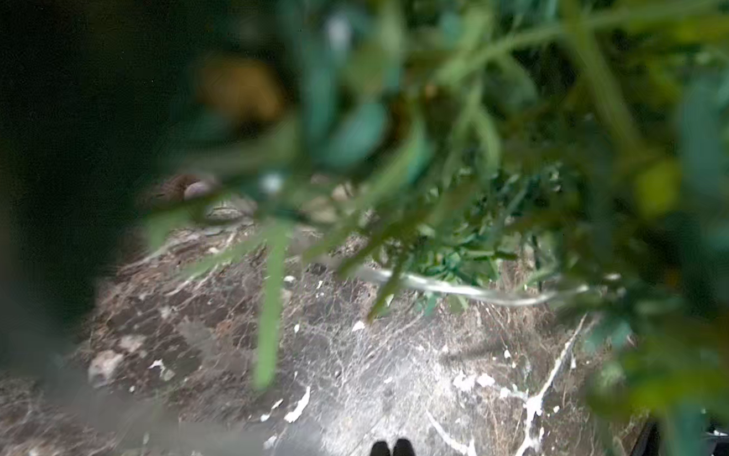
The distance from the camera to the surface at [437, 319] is 27.0 centimeters.
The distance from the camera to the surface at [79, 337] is 19.4 centimeters.
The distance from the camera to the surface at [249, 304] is 22.6 centimeters.
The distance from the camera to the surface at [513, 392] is 28.1 centimeters.
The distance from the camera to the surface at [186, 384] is 20.5 centimeters.
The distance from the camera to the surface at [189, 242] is 22.1 centimeters.
